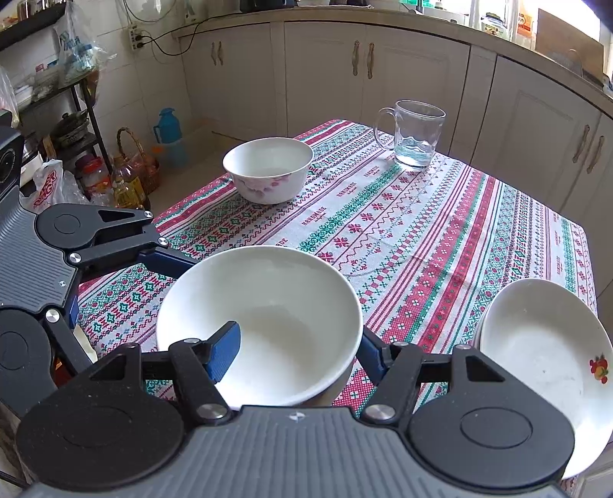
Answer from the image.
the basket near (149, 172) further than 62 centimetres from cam Yes
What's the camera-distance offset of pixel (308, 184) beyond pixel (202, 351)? Around 27.6 centimetres
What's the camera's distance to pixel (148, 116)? Around 135.9 centimetres
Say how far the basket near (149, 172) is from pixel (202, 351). Around 147.1 centimetres
